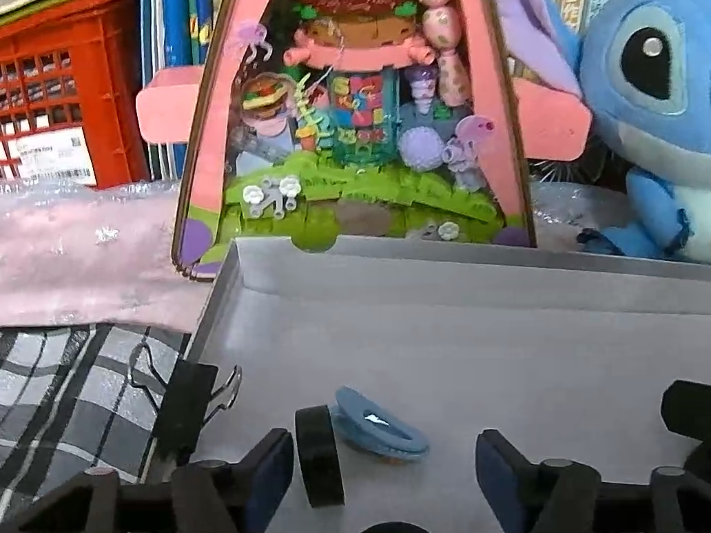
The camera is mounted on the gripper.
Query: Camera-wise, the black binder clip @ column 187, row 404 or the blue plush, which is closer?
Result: the black binder clip
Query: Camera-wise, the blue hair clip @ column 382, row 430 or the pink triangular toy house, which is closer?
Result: the blue hair clip
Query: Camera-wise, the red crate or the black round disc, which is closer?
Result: the black round disc
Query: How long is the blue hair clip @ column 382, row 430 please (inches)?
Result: 1.4 inches
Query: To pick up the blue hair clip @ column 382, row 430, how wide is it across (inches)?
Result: 0.6 inches
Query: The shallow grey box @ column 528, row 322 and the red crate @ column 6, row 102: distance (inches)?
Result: 13.9 inches
